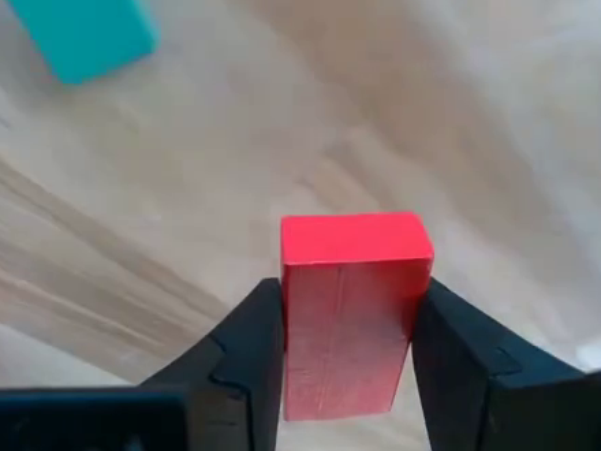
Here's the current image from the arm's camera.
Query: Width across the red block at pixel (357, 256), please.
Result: 2.7 cm
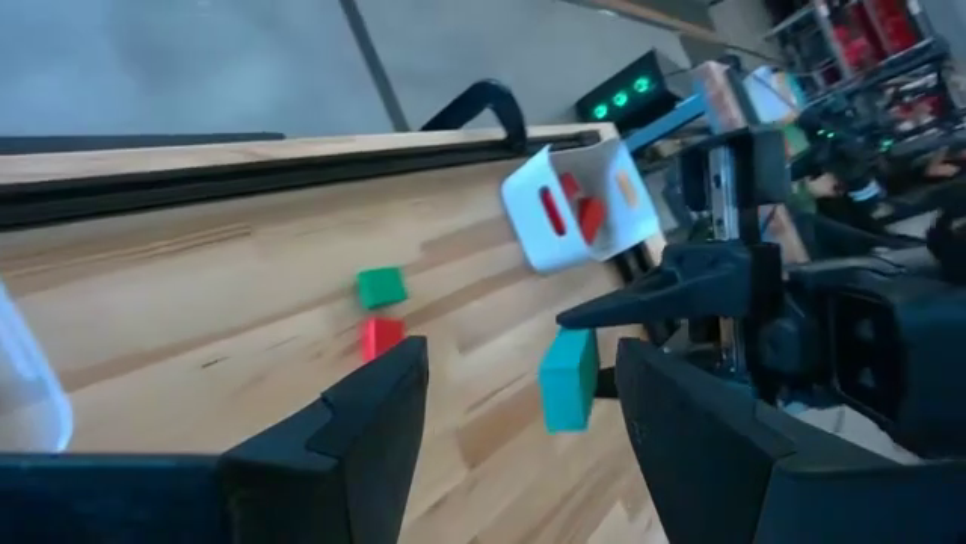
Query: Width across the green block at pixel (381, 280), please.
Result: 3.9 cm
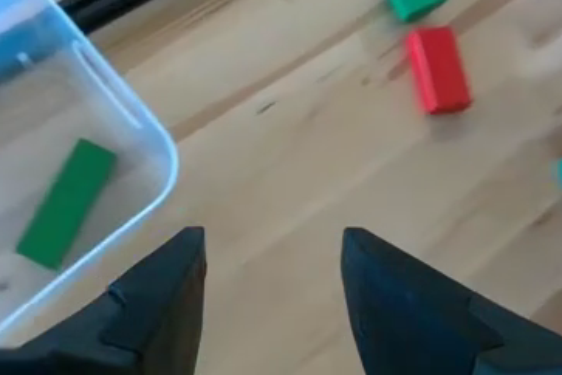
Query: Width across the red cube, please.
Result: 3.2 cm
